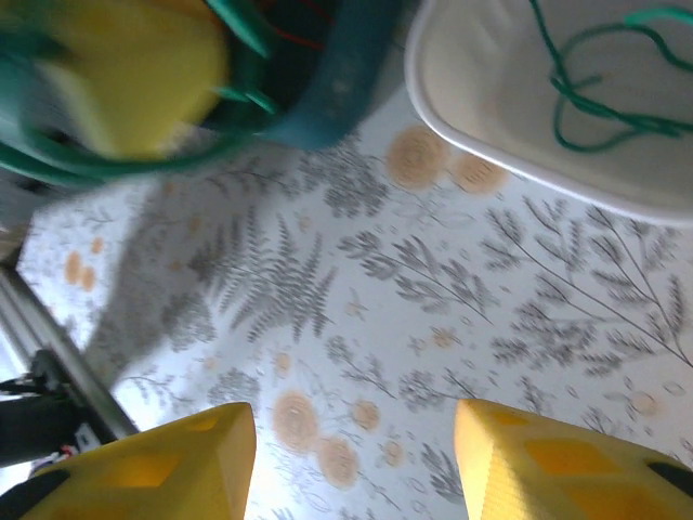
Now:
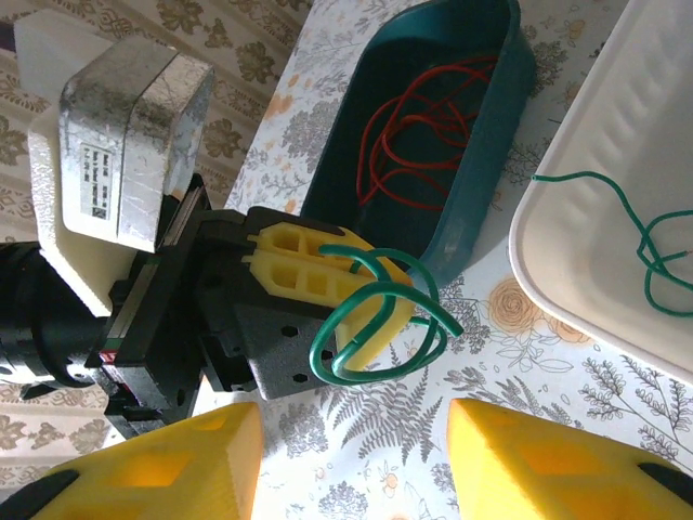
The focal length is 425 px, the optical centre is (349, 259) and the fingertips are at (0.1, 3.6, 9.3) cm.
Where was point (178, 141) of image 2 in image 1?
out of view
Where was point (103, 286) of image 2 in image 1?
out of view
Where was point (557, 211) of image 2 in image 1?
[463, 33]
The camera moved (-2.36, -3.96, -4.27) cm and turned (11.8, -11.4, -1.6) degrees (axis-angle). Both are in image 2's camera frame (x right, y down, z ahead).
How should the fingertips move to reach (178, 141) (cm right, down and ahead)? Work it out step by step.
Match in image 1: out of view, so can't triangulate
Depth ~ 9.9 cm
Right of the camera = (x - centre x) * depth / focal length = (178 - 349) * 9.9 / 425 = -4.0 cm
Down from the camera = (y - centre y) * depth / focal length = (141 - 259) * 9.9 / 425 = -2.7 cm
Offset = (right, down, depth) - fingertips = (-4.0, -2.7, 9.9) - (0.1, 3.6, 9.3) = (-4.1, -6.3, 0.6) cm
If I closed now, would that point be between the fingertips? no
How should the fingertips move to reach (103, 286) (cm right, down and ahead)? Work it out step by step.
Match in image 1: out of view, so can't triangulate
Depth ~ 13.3 cm
Right of the camera = (x - centre x) * depth / focal length = (103 - 349) * 13.3 / 425 = -7.7 cm
Down from the camera = (y - centre y) * depth / focal length = (286 - 259) * 13.3 / 425 = 0.8 cm
Offset = (right, down, depth) - fingertips = (-7.7, 0.8, 13.3) - (0.1, 3.6, 9.3) = (-7.8, -2.8, 4.0) cm
If I closed now, would that point be between the fingertips? no
